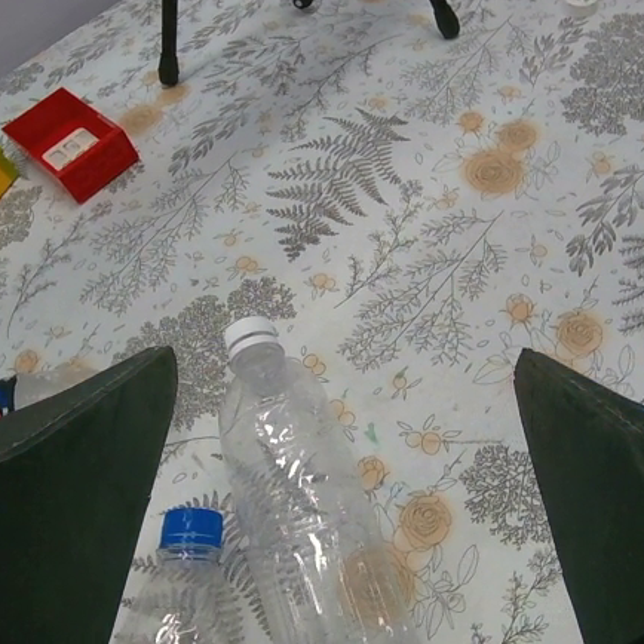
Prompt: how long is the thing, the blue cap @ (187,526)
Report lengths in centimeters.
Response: I make the blue cap @ (187,526) about 2.9 centimeters.

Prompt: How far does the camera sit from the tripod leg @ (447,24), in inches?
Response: I'd say 19.9 inches.

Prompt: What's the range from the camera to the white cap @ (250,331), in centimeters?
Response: Around 33.5 centimeters.

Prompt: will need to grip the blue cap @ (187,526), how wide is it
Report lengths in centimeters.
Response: Something like 1.7 centimeters.

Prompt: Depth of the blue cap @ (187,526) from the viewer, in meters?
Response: The depth is 0.283 meters.

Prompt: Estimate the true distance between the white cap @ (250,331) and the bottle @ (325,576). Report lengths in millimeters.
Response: About 138 millimeters, straight-line.

